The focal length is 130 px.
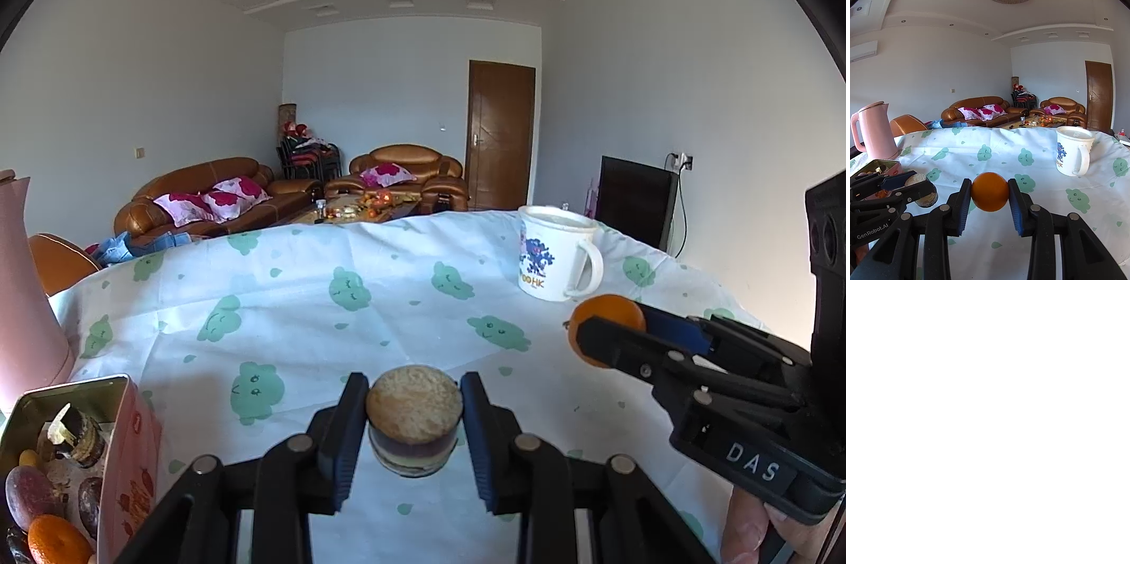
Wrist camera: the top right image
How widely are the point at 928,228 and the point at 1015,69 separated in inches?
198.95

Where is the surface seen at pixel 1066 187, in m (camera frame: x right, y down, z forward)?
(0.156, 0.093, 0.224)

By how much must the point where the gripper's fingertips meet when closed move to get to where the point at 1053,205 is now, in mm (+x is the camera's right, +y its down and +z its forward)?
(108, 65, 59)

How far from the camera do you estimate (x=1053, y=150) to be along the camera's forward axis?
34.6 centimetres

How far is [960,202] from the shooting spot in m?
0.079

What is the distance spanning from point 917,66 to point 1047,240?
301.7 centimetres

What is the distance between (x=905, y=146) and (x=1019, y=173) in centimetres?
46.2

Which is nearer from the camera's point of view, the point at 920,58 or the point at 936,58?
the point at 920,58

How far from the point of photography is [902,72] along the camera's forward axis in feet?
6.296

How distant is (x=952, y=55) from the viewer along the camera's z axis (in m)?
2.636

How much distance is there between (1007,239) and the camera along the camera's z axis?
5.55 inches

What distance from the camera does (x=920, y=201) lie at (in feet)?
0.461

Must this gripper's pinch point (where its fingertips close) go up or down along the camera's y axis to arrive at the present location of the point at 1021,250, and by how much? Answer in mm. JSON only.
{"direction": "down", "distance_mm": 95}

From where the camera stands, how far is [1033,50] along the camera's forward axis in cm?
357.5

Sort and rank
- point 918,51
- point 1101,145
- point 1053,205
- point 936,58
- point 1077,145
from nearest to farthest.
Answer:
1. point 1053,205
2. point 1077,145
3. point 1101,145
4. point 918,51
5. point 936,58

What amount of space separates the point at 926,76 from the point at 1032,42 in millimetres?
3572

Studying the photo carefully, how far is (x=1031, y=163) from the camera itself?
1.082ft

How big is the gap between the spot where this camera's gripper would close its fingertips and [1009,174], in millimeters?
172

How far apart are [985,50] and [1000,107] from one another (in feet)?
6.365

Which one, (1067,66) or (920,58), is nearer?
(920,58)

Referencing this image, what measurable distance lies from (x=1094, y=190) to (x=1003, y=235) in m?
0.202

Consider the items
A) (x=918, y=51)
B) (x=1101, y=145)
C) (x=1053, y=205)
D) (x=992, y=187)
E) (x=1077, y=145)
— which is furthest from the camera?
(x=918, y=51)

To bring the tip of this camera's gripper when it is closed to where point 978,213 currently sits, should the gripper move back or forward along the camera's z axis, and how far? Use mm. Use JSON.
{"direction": "forward", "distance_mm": 64}

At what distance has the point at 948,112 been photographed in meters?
2.586

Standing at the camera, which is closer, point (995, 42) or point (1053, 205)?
point (1053, 205)

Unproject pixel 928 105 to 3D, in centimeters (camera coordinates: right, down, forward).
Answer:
(-128.0, -74.0, 249.4)

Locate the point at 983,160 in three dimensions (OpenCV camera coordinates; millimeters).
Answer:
(-18, 56, 363)
